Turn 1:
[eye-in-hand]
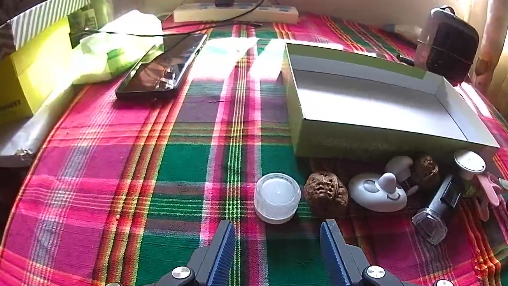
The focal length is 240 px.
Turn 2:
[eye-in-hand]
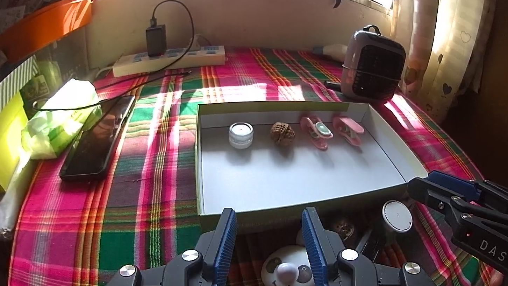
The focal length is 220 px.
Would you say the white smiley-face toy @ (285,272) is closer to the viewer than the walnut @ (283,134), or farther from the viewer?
closer
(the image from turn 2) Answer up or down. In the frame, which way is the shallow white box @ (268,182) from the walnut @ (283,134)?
down
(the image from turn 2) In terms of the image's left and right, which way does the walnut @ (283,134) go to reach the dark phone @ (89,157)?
left
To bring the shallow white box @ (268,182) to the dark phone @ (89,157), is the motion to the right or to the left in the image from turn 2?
left
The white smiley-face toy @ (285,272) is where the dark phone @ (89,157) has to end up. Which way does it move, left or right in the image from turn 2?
right
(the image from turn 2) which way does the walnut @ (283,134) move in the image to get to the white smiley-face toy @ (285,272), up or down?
down
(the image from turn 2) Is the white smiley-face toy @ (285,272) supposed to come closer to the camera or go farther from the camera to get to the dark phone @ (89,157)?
farther
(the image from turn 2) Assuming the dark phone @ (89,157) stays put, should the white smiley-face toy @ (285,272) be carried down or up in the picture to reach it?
up
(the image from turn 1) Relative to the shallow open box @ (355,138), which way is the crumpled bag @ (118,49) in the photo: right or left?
left
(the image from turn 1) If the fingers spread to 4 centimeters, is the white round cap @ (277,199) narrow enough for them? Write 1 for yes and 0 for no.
1
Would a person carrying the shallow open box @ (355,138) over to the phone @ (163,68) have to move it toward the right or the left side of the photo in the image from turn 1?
left
